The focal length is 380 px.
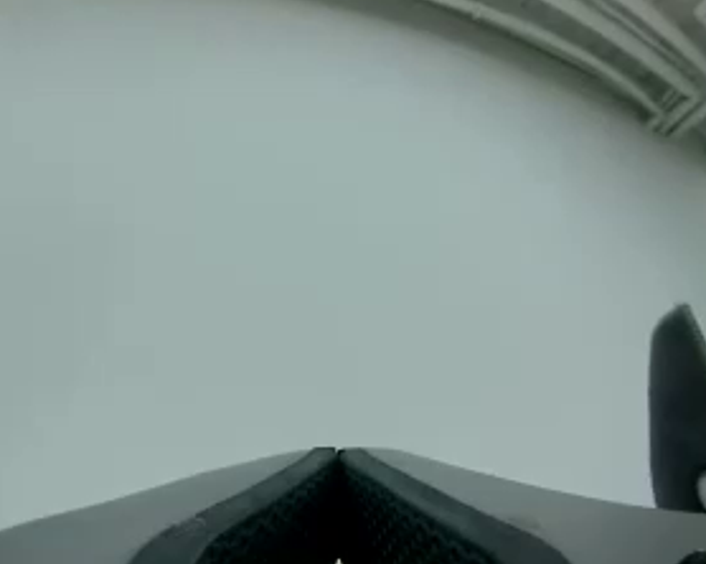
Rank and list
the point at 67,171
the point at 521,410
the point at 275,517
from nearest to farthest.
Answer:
the point at 275,517 → the point at 67,171 → the point at 521,410

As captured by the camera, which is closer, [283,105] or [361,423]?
[361,423]

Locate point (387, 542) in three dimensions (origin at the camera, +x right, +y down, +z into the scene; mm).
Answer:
(9, 65, 87)

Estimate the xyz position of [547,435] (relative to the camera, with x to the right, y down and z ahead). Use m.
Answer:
(0.410, 0.326, 0.743)

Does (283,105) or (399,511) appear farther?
(283,105)

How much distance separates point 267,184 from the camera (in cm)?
76.2

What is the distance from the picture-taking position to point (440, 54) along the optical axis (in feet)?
4.148

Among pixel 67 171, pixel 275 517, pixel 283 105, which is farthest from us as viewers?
pixel 283 105

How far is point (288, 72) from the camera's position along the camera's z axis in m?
0.940

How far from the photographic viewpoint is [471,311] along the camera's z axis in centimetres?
80.7

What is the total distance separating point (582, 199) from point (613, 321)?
44.5 cm

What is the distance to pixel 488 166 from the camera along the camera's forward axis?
1062 millimetres

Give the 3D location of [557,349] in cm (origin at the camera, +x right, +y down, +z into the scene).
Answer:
(48.5, 16.3, 85.5)

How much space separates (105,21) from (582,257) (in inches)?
60.39

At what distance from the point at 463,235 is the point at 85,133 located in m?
0.879

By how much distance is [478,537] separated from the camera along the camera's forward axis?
6.5 centimetres

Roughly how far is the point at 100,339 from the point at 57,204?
28.0 cm

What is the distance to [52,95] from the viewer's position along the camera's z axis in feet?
2.154

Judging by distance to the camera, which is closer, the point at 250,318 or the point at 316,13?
the point at 250,318

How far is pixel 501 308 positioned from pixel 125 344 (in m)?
0.755

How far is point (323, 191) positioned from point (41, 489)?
0.731 m

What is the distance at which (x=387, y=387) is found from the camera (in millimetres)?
666

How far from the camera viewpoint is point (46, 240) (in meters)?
0.545
